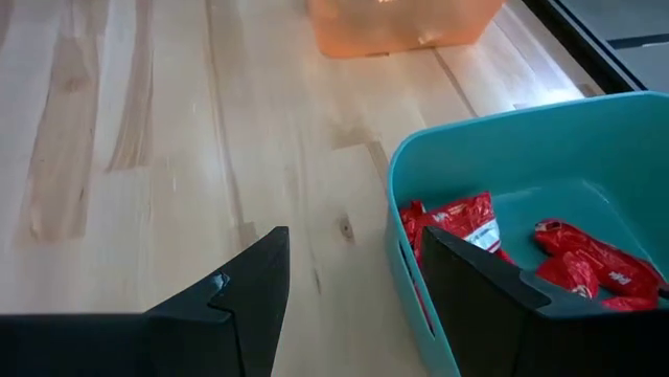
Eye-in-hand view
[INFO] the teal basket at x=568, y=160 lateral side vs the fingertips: right
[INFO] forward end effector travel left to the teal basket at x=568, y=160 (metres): 0.13
